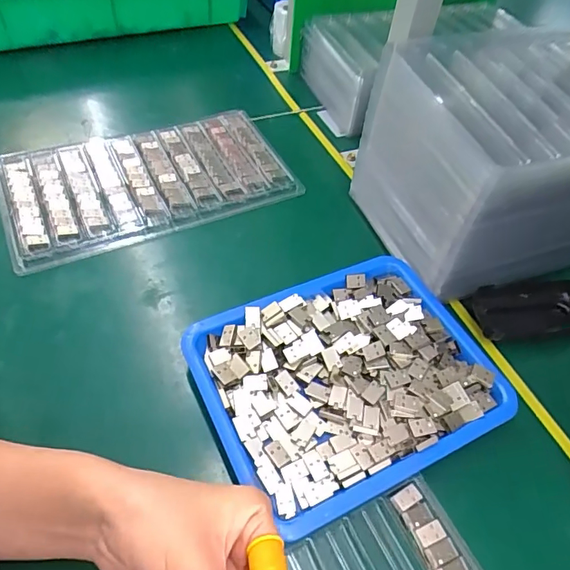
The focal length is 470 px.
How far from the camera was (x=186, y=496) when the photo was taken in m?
0.240

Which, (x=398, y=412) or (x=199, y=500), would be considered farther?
(x=398, y=412)

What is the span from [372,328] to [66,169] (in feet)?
1.225

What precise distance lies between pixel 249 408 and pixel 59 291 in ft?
0.682

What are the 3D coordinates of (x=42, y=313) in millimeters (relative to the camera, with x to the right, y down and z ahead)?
(-210, 25, 405)

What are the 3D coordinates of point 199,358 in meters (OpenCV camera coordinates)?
(-0.067, 0.057, 0.366)

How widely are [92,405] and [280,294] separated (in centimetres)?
17.4

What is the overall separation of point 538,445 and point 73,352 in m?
0.373

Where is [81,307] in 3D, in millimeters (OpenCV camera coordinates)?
(-178, 20, 410)

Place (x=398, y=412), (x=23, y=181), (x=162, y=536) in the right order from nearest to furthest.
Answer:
1. (x=162, y=536)
2. (x=398, y=412)
3. (x=23, y=181)

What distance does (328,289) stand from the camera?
0.416m

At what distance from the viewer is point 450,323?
0.406 meters

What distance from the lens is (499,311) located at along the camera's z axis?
42.9 cm

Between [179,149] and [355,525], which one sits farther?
[179,149]

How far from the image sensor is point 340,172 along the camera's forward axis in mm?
558

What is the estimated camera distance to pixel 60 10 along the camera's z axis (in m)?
0.688

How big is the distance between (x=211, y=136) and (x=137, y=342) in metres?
0.290

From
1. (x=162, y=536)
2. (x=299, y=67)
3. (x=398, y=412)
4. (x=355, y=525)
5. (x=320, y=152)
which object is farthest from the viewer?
(x=299, y=67)

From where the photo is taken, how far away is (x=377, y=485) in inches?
12.28

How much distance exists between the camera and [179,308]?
41.9 cm

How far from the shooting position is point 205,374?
0.357 metres

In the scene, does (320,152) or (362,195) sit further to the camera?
(320,152)

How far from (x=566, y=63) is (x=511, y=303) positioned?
1.143 feet
